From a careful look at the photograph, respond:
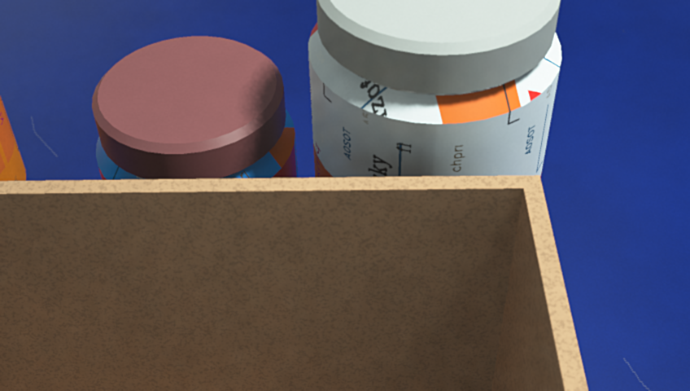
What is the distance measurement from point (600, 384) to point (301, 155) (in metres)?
0.16

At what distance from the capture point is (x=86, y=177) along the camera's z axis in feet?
1.31

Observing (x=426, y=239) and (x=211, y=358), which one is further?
(x=211, y=358)

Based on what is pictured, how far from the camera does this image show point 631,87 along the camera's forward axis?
1.439 feet

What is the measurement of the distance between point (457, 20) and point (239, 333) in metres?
0.10

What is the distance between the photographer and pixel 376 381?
0.874 feet

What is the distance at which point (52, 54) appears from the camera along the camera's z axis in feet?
1.53

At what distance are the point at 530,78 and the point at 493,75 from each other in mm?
15

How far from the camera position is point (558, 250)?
1.190 ft

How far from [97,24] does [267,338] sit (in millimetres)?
288

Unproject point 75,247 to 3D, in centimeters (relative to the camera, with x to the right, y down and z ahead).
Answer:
(-6.7, 1.3, 22.8)

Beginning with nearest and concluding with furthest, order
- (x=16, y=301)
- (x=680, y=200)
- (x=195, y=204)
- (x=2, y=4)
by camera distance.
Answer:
(x=195, y=204) < (x=16, y=301) < (x=680, y=200) < (x=2, y=4)

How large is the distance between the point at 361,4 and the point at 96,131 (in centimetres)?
23.1

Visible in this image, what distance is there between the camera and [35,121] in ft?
1.40

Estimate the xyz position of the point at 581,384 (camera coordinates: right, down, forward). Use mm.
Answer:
(45, 36, 174)

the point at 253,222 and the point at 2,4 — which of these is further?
the point at 2,4

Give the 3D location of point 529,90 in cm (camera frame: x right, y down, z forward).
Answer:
(4.5, -2.6, 22.7)

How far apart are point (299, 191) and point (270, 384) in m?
0.08

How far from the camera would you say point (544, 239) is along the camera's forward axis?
0.662 feet

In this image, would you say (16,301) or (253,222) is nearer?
(253,222)

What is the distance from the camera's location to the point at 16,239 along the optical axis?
0.23 meters

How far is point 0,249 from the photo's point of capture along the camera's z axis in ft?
0.75

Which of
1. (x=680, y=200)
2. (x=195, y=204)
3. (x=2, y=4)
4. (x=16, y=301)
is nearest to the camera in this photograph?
(x=195, y=204)
